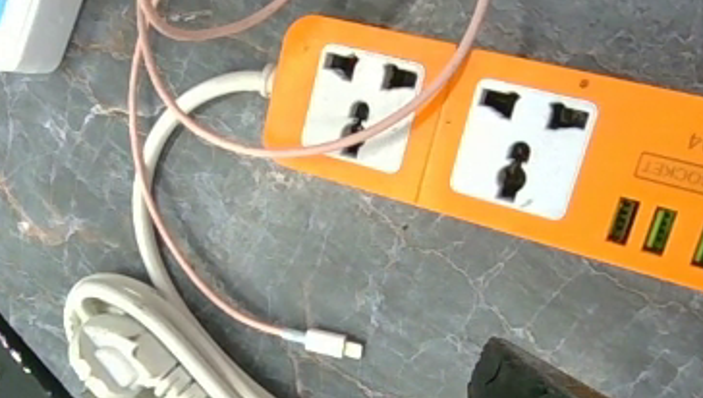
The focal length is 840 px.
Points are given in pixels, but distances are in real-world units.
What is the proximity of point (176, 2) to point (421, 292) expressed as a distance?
142 millimetres

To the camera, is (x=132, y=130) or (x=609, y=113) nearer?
(x=609, y=113)

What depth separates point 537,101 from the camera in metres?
0.245

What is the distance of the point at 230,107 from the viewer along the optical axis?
0.311 metres

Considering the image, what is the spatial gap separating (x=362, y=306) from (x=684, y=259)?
10.9 cm

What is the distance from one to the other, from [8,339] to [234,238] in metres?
0.132

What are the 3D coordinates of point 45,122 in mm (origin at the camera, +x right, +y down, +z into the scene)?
(-130, -33, 343)

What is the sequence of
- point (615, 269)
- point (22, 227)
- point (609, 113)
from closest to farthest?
1. point (609, 113)
2. point (615, 269)
3. point (22, 227)

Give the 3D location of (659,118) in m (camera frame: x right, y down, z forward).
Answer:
(0.080, -0.020, 0.234)

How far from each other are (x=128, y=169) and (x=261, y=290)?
0.245ft

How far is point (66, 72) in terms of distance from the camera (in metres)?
0.337

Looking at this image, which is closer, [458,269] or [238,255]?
[458,269]

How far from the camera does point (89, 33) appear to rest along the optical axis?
1.086ft

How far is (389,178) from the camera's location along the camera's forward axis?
0.260 meters

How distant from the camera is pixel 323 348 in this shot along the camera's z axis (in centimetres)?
30.2

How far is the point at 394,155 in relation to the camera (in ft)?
0.850

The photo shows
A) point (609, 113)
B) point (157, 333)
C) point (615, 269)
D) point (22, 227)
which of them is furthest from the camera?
point (22, 227)

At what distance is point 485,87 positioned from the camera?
0.818 ft

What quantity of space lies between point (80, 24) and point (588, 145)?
20.5 cm

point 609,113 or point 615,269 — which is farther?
point 615,269

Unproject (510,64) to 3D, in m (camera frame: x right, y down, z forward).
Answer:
(0.044, -0.037, 0.247)

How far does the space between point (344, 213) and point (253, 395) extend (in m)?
0.075

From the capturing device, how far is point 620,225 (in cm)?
23.9
